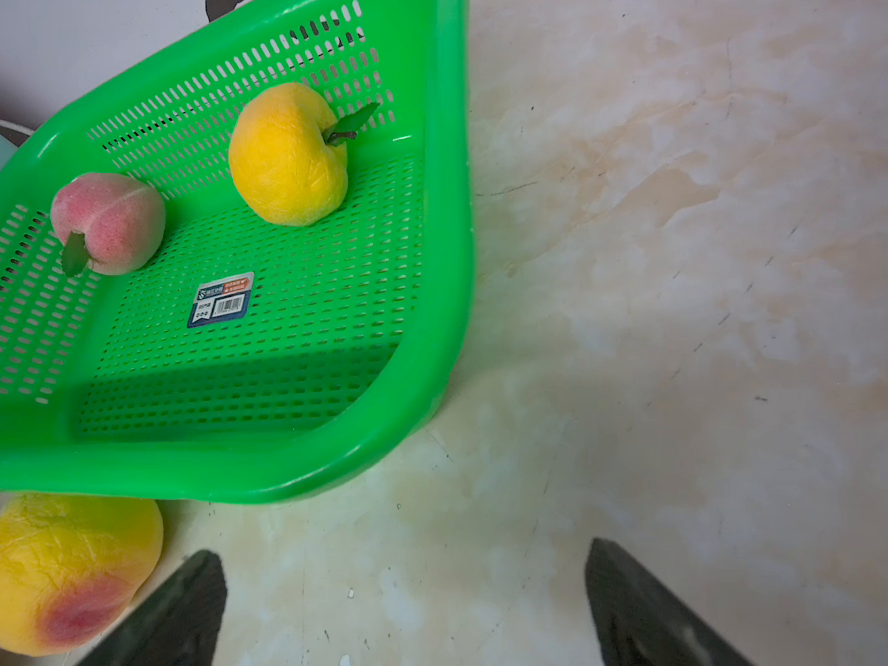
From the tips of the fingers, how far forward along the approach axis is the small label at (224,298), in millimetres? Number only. 217
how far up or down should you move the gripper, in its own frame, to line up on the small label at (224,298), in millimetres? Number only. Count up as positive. -26
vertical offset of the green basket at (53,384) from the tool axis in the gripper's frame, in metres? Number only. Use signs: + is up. -0.085
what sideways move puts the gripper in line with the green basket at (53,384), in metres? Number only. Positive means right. -0.267
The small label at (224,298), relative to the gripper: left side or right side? left
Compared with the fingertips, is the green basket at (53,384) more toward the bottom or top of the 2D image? top
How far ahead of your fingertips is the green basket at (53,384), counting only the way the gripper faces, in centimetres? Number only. 20.2
